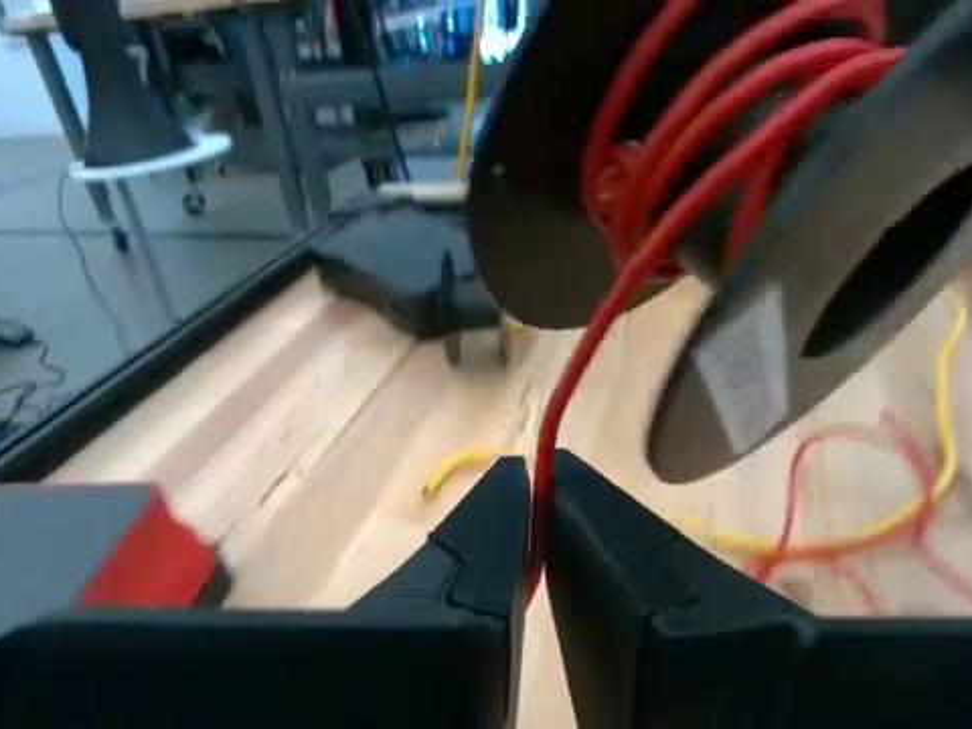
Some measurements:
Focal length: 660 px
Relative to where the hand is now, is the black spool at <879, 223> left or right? right
